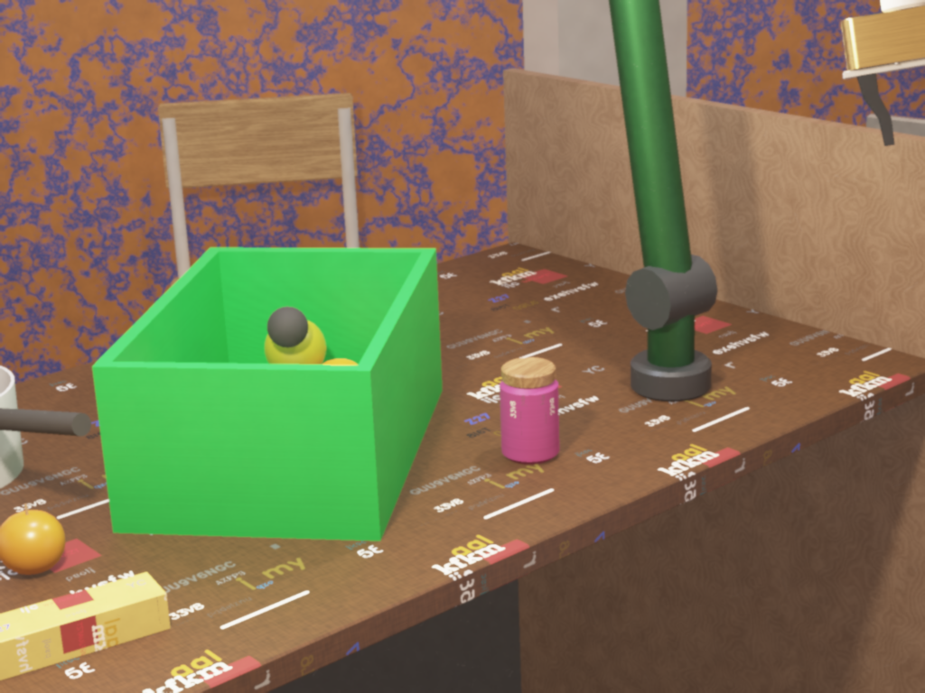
How long is the jar, measured along its longest visible side?
~0.11 meters

What's the minimum gripper opening that fits around the ball seen at column 287, row 327?
~0.04 meters

Could you tell me the width of the jar?
~0.06 meters

Distance between the jar seen at column 529, row 411 and the ball seen at column 287, row 327 please
~0.27 meters

Distance of the ball seen at column 287, row 327 from the lens?
~1.69 meters

